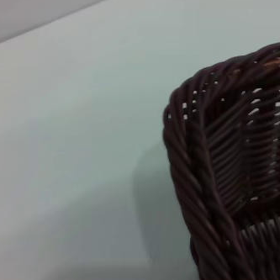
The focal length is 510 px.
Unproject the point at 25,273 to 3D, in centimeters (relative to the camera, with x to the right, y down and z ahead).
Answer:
(-8.0, 9.4, 35.8)

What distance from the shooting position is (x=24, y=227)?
377 mm

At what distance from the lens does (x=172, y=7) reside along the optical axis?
478 mm

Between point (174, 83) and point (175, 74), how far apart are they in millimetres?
11

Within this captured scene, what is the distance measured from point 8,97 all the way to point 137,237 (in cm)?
17.5

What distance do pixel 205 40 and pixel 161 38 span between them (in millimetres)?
39

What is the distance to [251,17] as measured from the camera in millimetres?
458

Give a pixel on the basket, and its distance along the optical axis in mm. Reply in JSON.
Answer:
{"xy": [279, 207], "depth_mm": 357}

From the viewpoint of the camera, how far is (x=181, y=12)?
0.472 m

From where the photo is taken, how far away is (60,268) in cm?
35.7

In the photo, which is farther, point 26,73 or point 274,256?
point 26,73

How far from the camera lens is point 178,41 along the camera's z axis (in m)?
0.454

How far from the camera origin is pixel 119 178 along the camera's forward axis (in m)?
0.384

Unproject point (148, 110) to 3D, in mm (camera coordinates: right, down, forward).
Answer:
(7, -24, 413)

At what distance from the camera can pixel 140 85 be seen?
43.1cm

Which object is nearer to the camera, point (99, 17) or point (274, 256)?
point (274, 256)

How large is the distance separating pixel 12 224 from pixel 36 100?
0.113 metres
